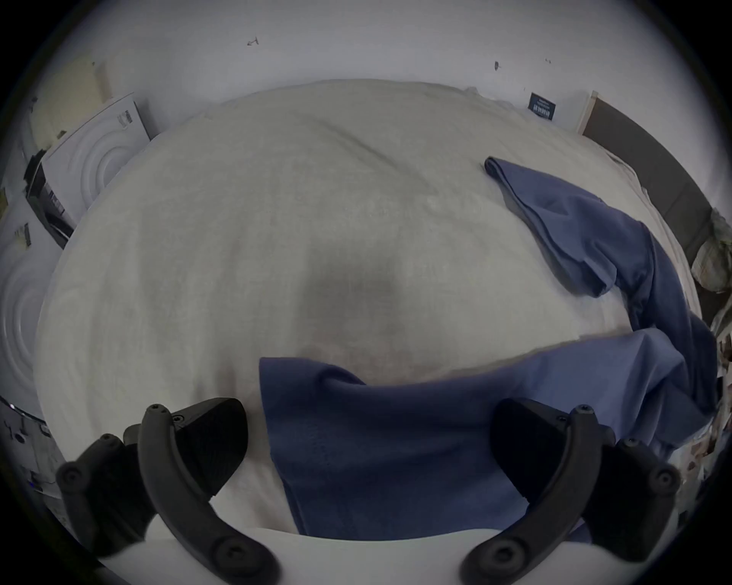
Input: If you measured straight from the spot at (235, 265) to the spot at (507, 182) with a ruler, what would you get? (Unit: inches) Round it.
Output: ~8 inches
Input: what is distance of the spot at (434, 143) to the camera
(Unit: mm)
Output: ~171 millimetres
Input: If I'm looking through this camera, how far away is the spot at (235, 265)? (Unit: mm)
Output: ~103 millimetres
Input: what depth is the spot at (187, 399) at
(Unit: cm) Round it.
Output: ~7 centimetres
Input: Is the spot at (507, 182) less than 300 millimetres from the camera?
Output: Yep
